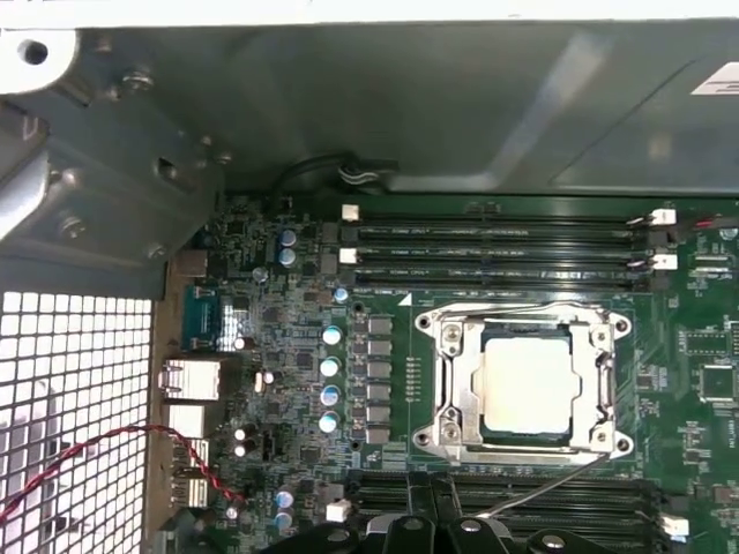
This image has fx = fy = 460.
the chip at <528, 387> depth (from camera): 21 cm
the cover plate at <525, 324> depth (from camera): 22 cm
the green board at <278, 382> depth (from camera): 22 cm
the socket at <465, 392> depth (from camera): 21 cm
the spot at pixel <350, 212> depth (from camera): 21 cm
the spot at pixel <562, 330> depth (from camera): 21 cm
